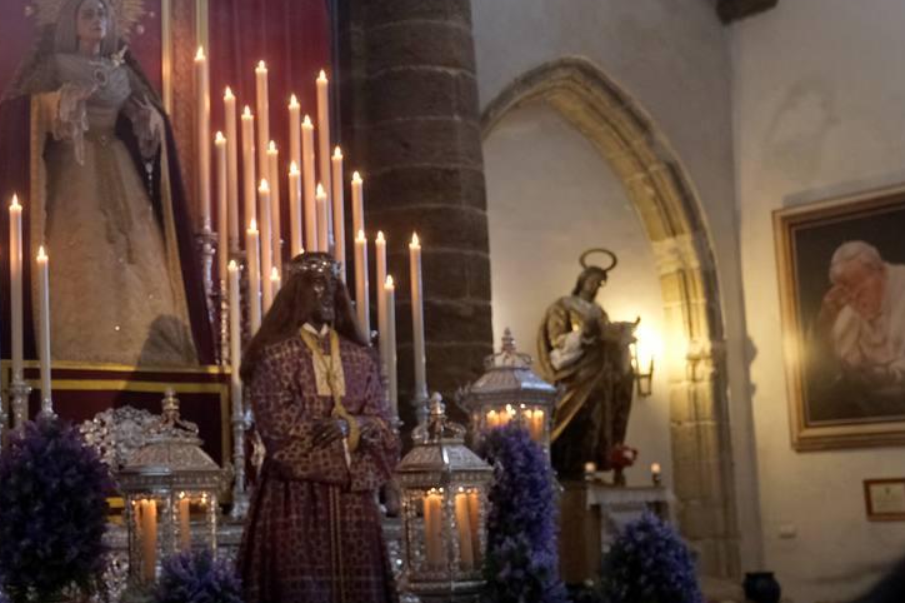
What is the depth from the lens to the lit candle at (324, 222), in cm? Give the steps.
Opposite edges: (322, 184), (323, 252)
True size across the line of sight ≈ 31.0 cm
Apparent size = sqrt((323 - 322)^2 + (252 - 184)^2) = 68 px
Focal length ≈ 1620 px
Distance = focal length * true size / apparent size = 1620 * 31.0 / 68 = 738.5 cm
